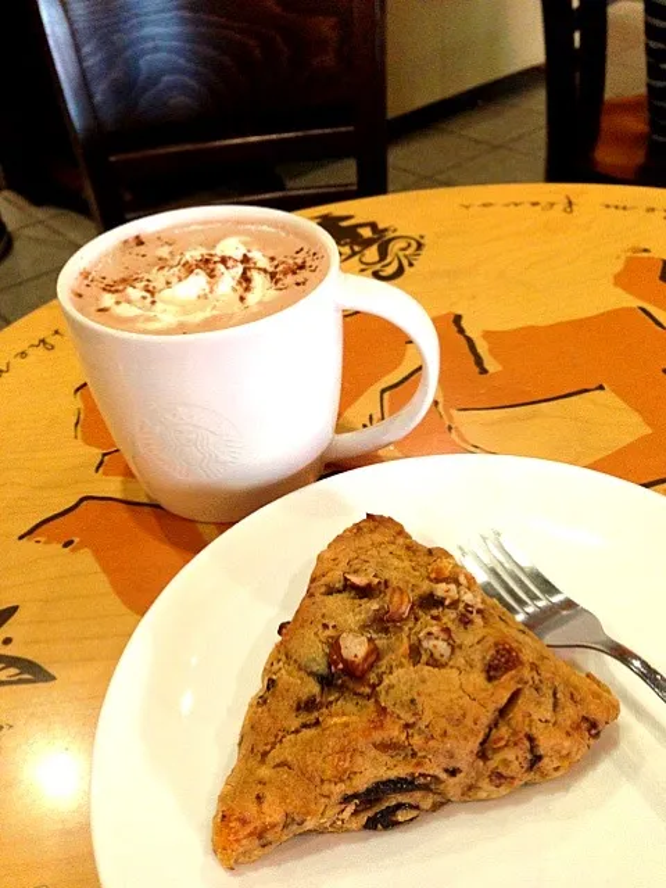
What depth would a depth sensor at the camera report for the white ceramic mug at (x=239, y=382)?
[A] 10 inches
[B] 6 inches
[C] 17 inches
C
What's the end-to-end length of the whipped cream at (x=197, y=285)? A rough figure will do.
3 inches
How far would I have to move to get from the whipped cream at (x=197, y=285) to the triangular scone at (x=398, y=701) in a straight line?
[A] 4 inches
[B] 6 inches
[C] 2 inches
B
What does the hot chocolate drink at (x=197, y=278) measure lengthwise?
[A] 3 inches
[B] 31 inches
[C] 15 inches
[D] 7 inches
A
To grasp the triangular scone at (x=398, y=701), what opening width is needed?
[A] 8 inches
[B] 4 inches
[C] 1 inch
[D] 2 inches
B
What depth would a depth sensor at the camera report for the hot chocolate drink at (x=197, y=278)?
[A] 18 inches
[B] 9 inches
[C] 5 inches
A
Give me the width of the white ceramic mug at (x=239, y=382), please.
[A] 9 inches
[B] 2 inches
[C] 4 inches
C
